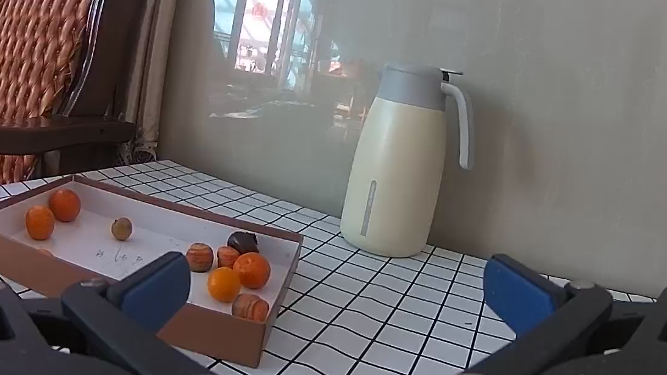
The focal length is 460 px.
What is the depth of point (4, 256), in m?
0.344
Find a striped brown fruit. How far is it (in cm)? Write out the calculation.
Pixel: (250, 307)
Endpoints: (232, 303), (269, 311)
Apparent size = sqrt((269 - 232)^2 + (311 - 303)^2) = 38 px
Real size: about 3.4 cm
Depth = focal length * real size / apparent size = 460 * 3.4 / 38 = 41.2 cm
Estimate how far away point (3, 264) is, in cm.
34.6
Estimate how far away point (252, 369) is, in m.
0.333
